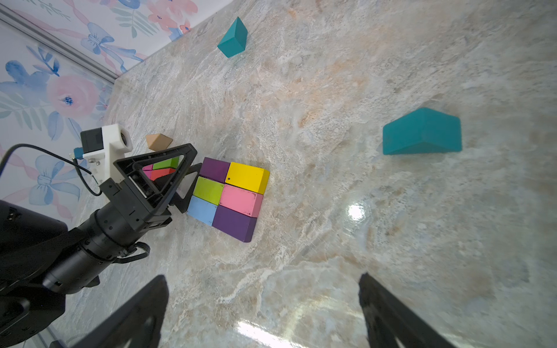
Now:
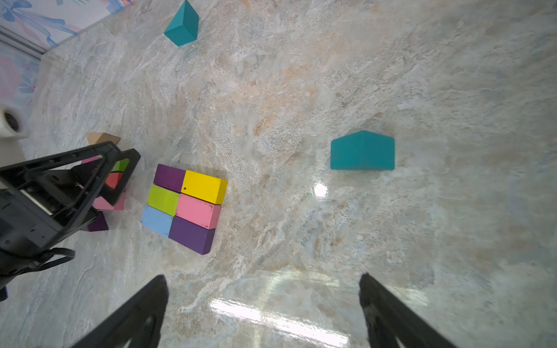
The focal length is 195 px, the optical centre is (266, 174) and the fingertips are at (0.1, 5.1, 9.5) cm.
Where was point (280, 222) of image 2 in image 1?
[327, 211]
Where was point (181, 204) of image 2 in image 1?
[224, 193]
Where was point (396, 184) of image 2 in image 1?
[465, 166]
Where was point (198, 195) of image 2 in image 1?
[242, 185]
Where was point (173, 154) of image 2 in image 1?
[219, 150]
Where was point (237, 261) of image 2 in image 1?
[279, 251]
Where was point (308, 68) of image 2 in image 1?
[355, 60]
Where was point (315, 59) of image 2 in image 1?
[363, 52]
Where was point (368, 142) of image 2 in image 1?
[430, 118]
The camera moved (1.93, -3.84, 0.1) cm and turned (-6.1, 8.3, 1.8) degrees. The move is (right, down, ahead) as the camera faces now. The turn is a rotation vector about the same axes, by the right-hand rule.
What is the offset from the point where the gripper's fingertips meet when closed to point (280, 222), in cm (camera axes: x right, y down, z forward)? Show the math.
Match in image 1: (327, 211)
Lens distortion: small
Without the rotation = (327, 211) rotated by (6.1, -8.3, -1.8) degrees = (297, 188)
Shift in y = 188 - 222 = -34 px
Pixels from centre = 188 - 174 = 14 px
Depth = (focal length × move down - pixels from centre × move ahead) / shift = (195 × (-3.84) - 14 × 0.1) / (-34) = (-748.8 - 1.4) / (-34) = -750.2 / (-34) = 22.1 cm
Right of the camera ≈ 1.6 cm
Down from the camera ≈ 5.2 cm
Offset = (right, down, depth) - fingertips = (1.6, 5.2, 22.1) - (0.1, 5.1, 9.5) = (1.5, 0.1, 12.6) cm
Between the fingers? no
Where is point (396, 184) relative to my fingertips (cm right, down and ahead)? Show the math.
Match in image 1: (465, 166)
Lens distortion: small
Without the rotation = (465, 166) rotated by (6.1, -8.3, -1.8) degrees = (416, 142)
Shift in y = 142 - 184 = -42 px
Pixels from centre = 142 - 174 = -32 px
Depth = (focal length × move down - pixels from centre × move ahead) / shift = (195 × (-3.84) - (-32) × 0.1) / (-42) = (-748.8 - (-3.2)) / (-42) = -745.6 / (-42) = 17.8 cm
Right of the camera = (x - centre x) × depth / focal length = (396 - 266) × 17.8 / 195 = 11.9 cm
Down from the camera = (y - centre y) × depth / focal length = (184 - 174) × 17.8 / 195 = 0.9 cm
Offset = (right, down, depth) - fingertips = (11.9, 0.9, 17.8) - (0.1, 5.1, 9.5) = (11.8, -4.2, 8.3) cm
Between the fingers? no
